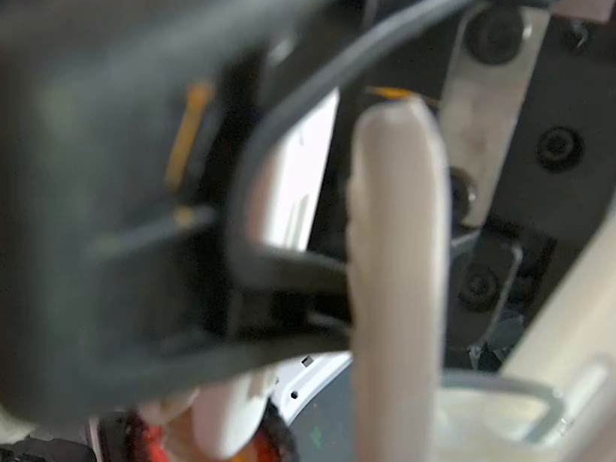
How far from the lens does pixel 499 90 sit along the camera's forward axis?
0.075m

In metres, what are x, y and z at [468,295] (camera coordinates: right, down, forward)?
(0.027, 0.011, 0.090)

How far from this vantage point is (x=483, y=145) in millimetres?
77

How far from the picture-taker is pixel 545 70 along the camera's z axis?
87mm

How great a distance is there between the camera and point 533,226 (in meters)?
0.090

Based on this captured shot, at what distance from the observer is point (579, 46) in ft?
0.288

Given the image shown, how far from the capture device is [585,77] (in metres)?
0.086

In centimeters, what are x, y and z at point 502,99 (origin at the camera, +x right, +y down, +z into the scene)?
(2.7, -1.7, 7.5)

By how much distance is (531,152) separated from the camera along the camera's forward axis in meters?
0.089

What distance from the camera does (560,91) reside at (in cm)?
8.7

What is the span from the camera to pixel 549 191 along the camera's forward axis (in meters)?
0.089
